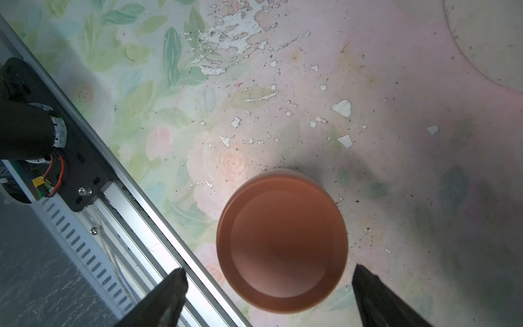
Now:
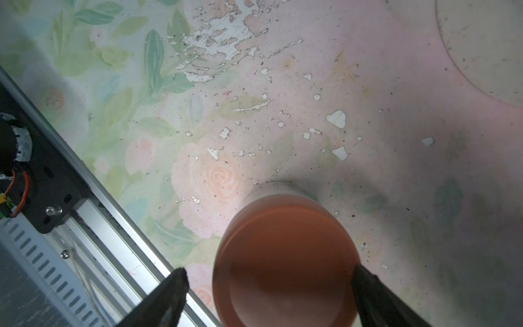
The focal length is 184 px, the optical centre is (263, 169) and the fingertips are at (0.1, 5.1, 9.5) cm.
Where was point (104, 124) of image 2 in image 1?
[128, 114]
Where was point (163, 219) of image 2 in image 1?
[179, 201]
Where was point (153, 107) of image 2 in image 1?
[171, 99]
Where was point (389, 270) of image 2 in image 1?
[392, 254]
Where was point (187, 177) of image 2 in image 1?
[201, 163]
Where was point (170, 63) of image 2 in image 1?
[186, 58]
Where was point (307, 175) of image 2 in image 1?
[313, 161]
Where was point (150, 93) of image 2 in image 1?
[168, 85]
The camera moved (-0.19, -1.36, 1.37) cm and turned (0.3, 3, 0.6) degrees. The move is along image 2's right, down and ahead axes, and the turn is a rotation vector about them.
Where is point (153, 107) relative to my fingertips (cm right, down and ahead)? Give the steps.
Match in image 1: (171, 99)
Lens distortion: small
With the camera's turn undone = (171, 99) rotated by (-0.3, -3, -0.6) degrees = (158, 99)
Disparity in y = 99 - 107 = -8 px, too small to triangulate
Estimated depth ≈ 21.2 cm
Right of the camera ≈ -12.8 cm
Down from the camera ≈ -6.6 cm
From the fingertips = (right, down, depth) - fingertips = (-12.8, -6.6, 21.2) - (0.1, 5.1, 9.5) = (-12.9, -11.7, 11.7) cm
Between the fingers? no
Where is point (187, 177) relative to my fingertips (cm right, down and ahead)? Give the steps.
Match in image 1: (201, 163)
Lens distortion: small
With the camera's turn undone = (201, 163) rotated by (-0.3, -3, -0.6) degrees = (190, 165)
Disparity in y = 165 - 177 = -12 px
Pixels from centre = 165 - 169 = -4 px
Depth = (focal length × move down - pixels from centre × move ahead) / disparity = (184 × (-1.36) - (-4) × 1.37) / (-12) = (-250.24 - (-5.48)) / (-12) = -244.76 / (-12) = 20.4 cm
Right of the camera = (x - centre x) × depth / focal length = (187 - 263) × 20.4 / 184 = -8.4 cm
Down from the camera = (y - centre y) × depth / focal length = (177 - 169) × 20.4 / 184 = 0.9 cm
From the fingertips = (right, down, depth) - fingertips = (-8.4, 0.9, 20.4) - (0.1, 5.1, 9.5) = (-8.5, -4.2, 10.9) cm
Between the fingers? no
